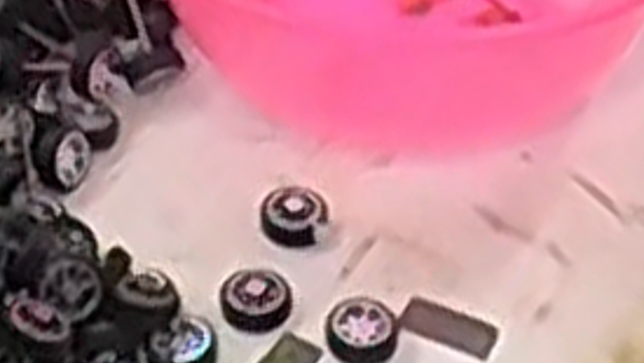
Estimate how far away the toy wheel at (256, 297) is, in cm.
51.4
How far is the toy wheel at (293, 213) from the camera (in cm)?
54.2
